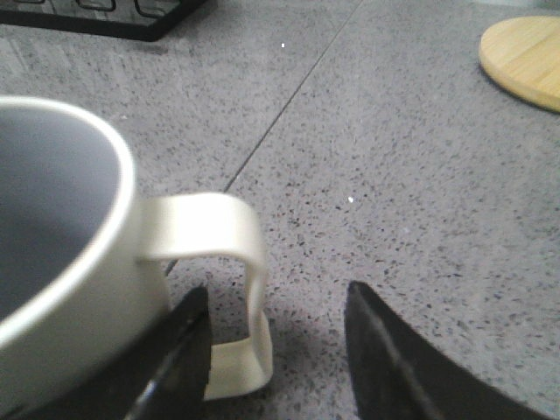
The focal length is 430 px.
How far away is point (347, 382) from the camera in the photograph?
150 mm

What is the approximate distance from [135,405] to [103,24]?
0.375 metres

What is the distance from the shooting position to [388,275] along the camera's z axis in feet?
0.597

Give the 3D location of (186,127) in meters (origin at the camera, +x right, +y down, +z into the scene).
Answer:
(-0.056, -0.045, 0.267)

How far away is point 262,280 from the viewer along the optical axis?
9.5cm

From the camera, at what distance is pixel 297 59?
331 millimetres

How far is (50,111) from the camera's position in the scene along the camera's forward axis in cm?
10.0

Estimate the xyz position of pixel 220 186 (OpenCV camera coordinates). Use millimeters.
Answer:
(-30, -7, 226)

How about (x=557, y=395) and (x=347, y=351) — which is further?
(x=557, y=395)

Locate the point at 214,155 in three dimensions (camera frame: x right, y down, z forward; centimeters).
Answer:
(-3.6, -2.5, 24.6)

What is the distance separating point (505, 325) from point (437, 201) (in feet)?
0.224

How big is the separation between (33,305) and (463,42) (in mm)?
363

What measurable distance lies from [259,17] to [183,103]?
15.5 centimetres

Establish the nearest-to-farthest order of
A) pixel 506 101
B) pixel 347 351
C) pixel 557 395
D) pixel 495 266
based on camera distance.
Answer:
pixel 347 351
pixel 557 395
pixel 495 266
pixel 506 101

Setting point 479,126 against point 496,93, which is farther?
point 496,93

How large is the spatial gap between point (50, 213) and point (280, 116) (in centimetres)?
17.6

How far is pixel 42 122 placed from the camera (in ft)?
0.333

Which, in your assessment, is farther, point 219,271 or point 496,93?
point 496,93

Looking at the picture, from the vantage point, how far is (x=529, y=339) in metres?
0.160

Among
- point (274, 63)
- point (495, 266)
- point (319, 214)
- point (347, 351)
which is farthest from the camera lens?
point (274, 63)

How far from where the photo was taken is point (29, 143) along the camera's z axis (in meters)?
0.106

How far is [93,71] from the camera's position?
0.324m
